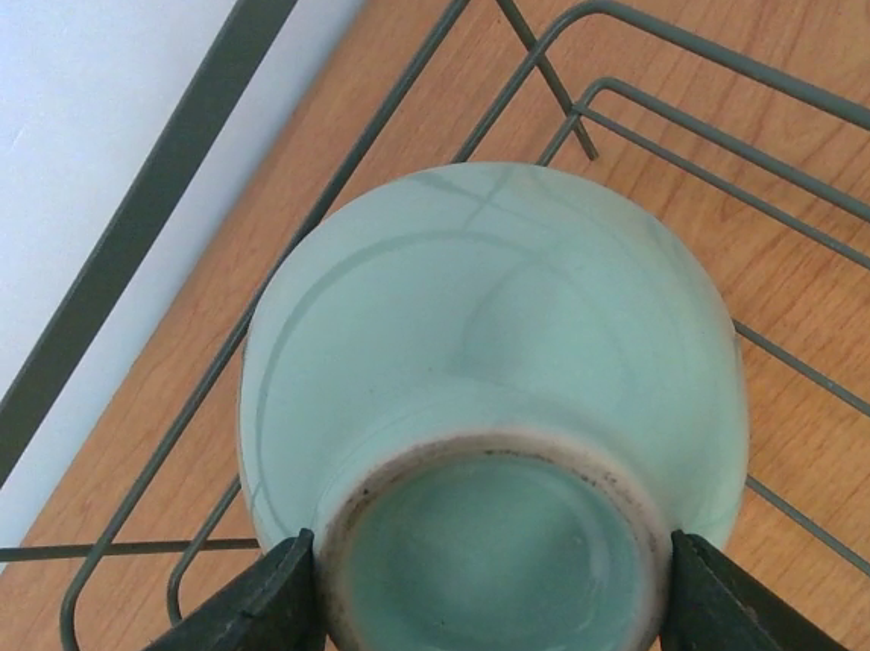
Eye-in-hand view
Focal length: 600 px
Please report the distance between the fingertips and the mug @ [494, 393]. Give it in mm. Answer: Around 30 millimeters, I'd say.
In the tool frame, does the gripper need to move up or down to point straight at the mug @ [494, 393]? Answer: The gripper should go up.
